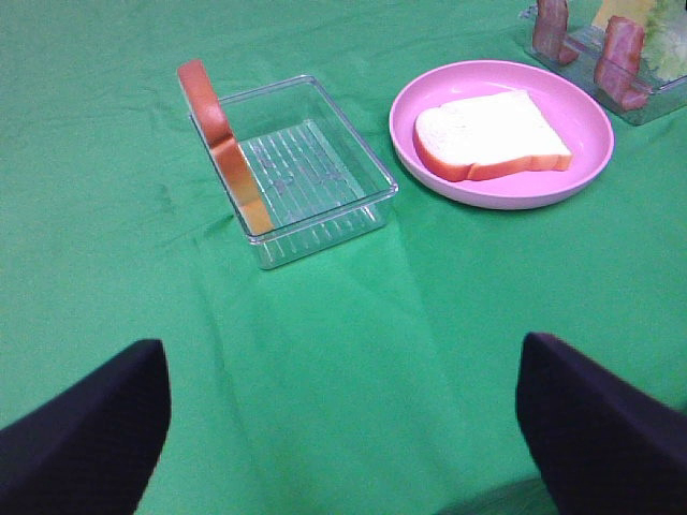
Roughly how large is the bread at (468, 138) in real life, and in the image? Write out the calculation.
Actual size ≈ 13.4 cm
Edge pixels: (415, 145), (552, 128)
Apparent size = √((552 − 415)² + (145 − 128)²) = 138 px
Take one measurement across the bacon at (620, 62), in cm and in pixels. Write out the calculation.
Actual size ≈ 4.6 cm
Edge pixels: (597, 64), (639, 62)
Apparent size = √((639 − 597)² + (64 − 62)²) = 42 px
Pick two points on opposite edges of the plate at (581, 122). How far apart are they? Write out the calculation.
Actual size ≈ 20.7 cm
Edge pixels: (391, 134), (613, 134)
Apparent size = 613 − 391 = 222 px
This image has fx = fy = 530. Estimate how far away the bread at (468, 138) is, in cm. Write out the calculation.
Depth = focal length × actual size / apparent size = 530 × 13.4 / 138 = 51.5 cm
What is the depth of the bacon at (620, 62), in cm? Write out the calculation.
Depth = focal length × actual size / apparent size = 530 × 4.6 / 42 = 58.0 cm
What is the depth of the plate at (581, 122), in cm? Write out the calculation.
Depth = focal length × actual size / apparent size = 530 × 20.7 / 222 = 49.4 cm
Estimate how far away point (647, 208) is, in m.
0.480
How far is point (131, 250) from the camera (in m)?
0.464
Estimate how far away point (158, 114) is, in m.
0.591
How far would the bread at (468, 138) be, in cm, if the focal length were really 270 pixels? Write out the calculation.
Depth = focal length × actual size / apparent size = 270 × 13.4 / 138 = 26.2 cm
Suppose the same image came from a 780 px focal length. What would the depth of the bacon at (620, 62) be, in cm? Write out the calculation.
Depth = focal length × actual size / apparent size = 780 × 4.6 / 42 = 85.4 cm
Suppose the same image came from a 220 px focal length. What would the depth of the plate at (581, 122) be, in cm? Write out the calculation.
Depth = focal length × actual size / apparent size = 220 × 20.7 / 222 = 20.5 cm
